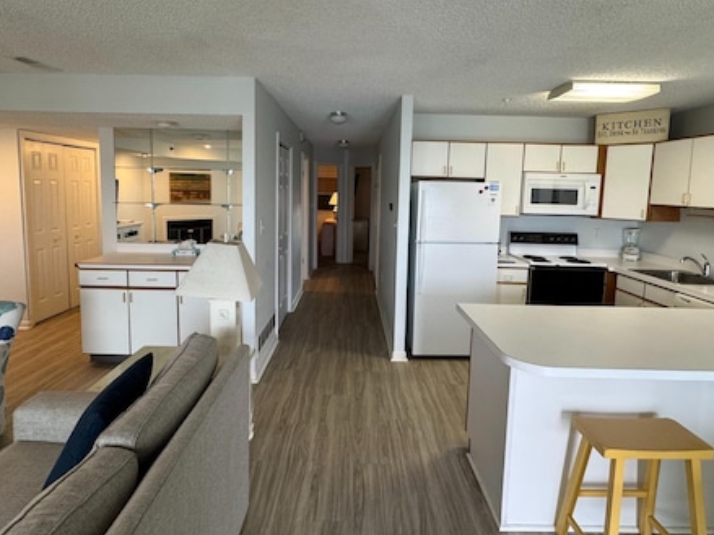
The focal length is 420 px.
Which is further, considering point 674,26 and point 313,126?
point 313,126

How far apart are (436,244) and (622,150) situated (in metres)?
2.00

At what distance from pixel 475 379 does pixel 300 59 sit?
2.17m

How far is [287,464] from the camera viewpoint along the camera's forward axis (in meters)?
2.40

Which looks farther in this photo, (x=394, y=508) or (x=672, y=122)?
(x=672, y=122)

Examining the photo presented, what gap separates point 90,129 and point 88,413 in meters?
3.54

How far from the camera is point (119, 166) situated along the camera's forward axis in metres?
3.80

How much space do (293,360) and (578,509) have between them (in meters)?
2.40

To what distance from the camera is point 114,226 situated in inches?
153

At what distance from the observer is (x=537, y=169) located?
13.0 feet

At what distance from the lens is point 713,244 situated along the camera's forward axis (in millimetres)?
3576

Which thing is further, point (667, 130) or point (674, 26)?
point (667, 130)

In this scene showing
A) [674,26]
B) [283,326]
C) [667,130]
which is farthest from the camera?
[283,326]

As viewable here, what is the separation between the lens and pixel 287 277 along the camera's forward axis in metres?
4.96

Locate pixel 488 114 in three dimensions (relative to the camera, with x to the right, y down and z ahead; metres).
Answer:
(1.36, -1.60, 4.18)

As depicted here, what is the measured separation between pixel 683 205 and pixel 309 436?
3460 mm

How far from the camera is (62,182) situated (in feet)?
15.2

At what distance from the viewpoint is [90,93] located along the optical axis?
2966 mm

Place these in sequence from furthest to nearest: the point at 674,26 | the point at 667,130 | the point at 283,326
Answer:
the point at 283,326
the point at 667,130
the point at 674,26

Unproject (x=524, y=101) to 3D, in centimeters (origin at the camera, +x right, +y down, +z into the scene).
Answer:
(146, -147, 352)

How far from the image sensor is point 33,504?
908 mm

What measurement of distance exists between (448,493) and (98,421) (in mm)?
1676

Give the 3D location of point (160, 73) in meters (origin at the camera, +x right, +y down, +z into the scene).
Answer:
(-1.43, -1.42, 2.90)
